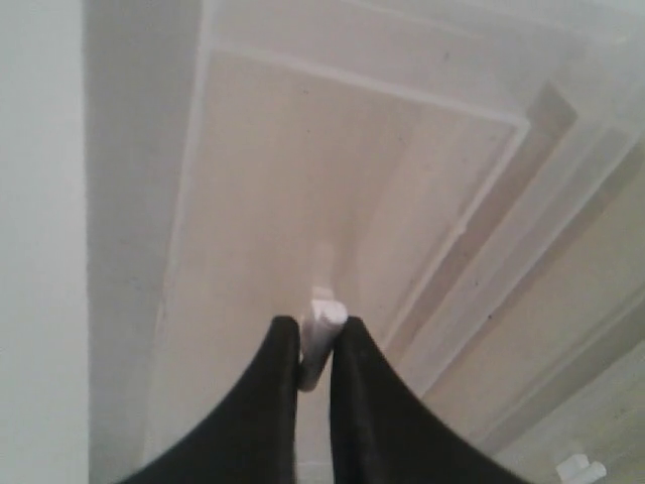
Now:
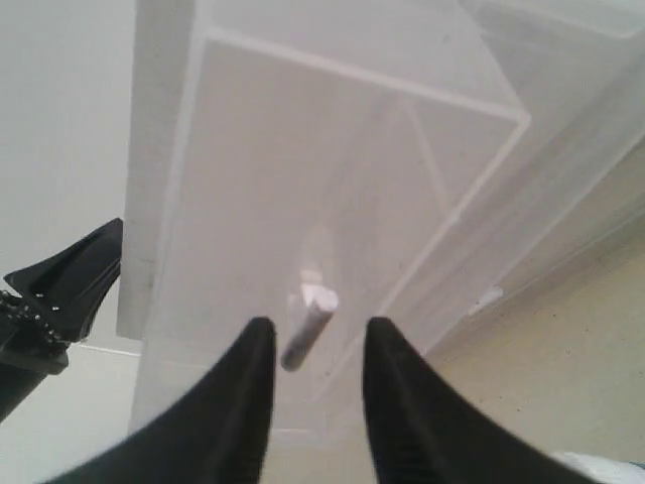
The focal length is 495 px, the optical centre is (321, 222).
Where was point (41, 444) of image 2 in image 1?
out of view
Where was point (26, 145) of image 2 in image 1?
out of view
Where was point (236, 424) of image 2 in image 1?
on the gripper
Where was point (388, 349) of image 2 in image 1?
on the gripper
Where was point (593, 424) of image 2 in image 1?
out of view
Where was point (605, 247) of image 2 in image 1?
out of view
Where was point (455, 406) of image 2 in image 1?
on the gripper
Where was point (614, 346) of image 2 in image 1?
out of view
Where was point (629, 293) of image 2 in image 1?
out of view
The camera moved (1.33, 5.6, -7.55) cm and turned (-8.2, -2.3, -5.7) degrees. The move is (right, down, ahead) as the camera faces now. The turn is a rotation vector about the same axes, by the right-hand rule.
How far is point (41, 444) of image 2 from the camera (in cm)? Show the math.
Same point in image 1: out of view, so can't triangulate
Depth by eye ≈ 86.2 cm
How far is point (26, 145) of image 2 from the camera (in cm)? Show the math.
Same point in image 1: out of view, so can't triangulate
Depth by eye ≈ 59.4 cm
